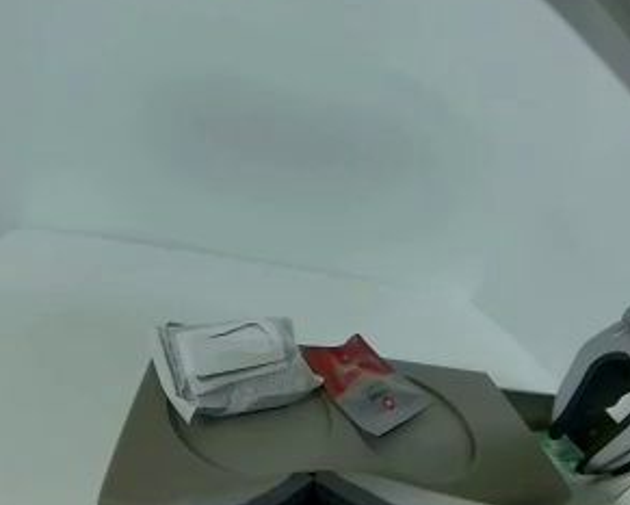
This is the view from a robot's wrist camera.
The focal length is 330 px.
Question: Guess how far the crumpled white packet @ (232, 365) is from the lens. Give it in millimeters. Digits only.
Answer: 139

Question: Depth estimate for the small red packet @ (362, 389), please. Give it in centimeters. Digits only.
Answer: 17.4

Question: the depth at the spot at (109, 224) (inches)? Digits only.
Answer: 16.5

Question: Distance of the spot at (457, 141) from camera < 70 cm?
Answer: Yes.

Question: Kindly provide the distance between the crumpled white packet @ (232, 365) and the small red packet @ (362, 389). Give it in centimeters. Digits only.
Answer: 7.9

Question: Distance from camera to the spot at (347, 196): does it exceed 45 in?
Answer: No.

